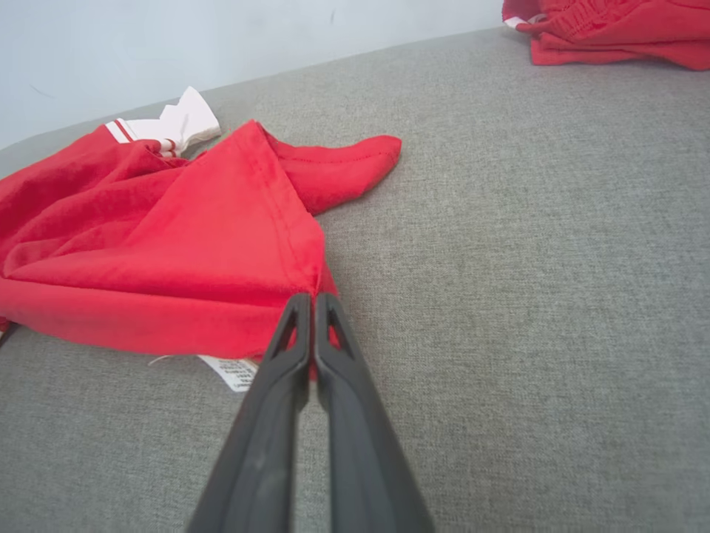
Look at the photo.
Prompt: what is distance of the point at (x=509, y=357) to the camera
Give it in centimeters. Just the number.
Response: 15.0

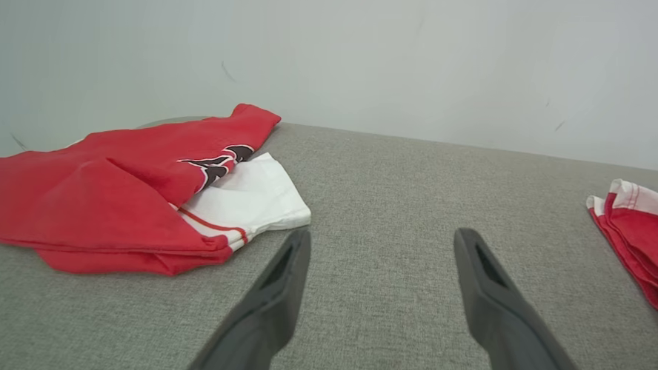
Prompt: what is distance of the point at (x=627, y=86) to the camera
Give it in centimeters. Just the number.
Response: 51.3

